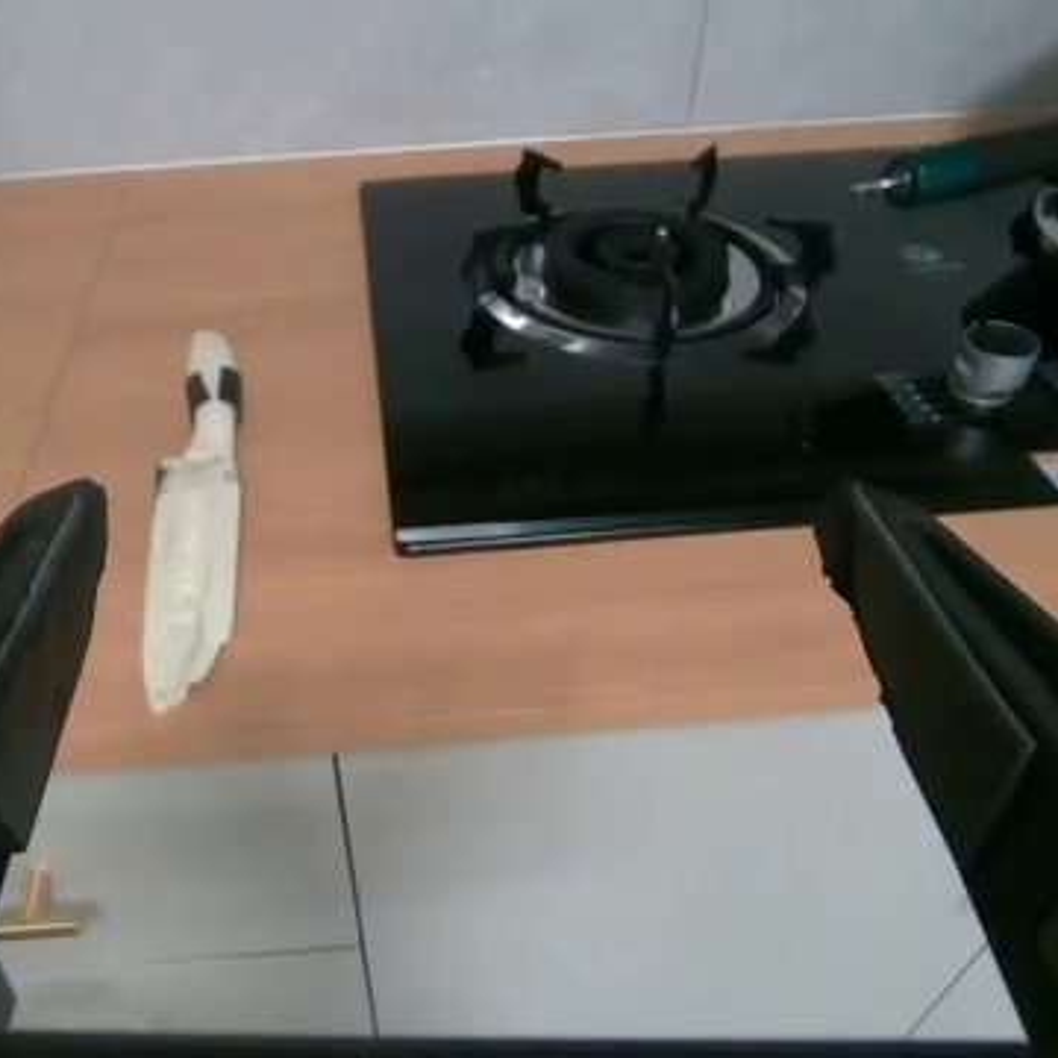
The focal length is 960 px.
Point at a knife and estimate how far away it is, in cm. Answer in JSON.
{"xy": [198, 530], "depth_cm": 40.9}
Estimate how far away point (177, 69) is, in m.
0.738
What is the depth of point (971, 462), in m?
0.454
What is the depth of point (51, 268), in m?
0.590
